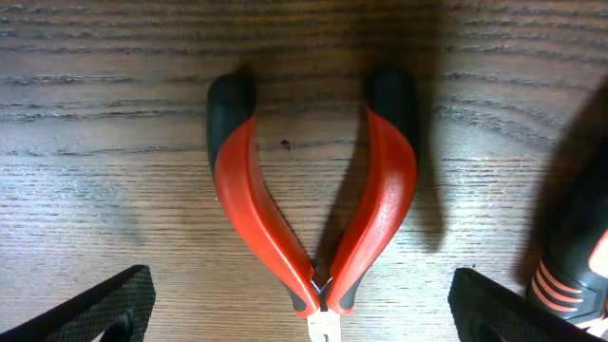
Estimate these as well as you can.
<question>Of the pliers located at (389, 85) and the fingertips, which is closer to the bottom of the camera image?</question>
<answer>the fingertips</answer>
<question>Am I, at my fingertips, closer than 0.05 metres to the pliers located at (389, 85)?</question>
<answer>no</answer>
